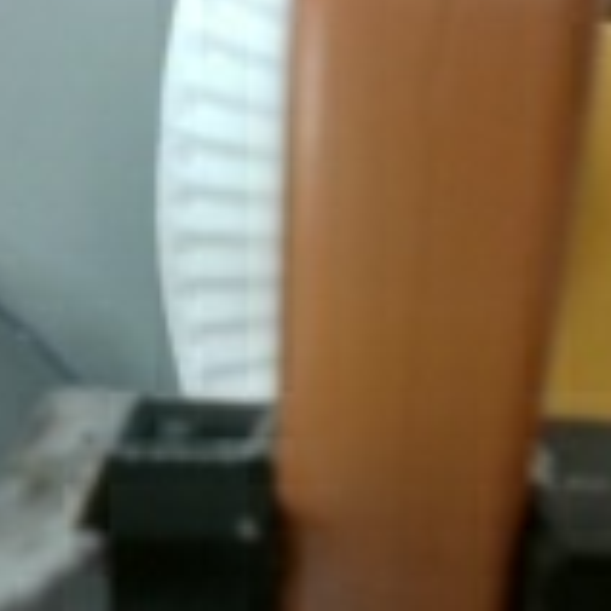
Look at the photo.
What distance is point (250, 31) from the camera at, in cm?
15.8cm
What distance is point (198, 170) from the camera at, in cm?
16.8cm
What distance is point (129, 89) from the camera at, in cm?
20.5cm
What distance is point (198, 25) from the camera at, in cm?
16.1cm
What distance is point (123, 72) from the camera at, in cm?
20.5cm
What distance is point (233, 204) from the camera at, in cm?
16.8cm
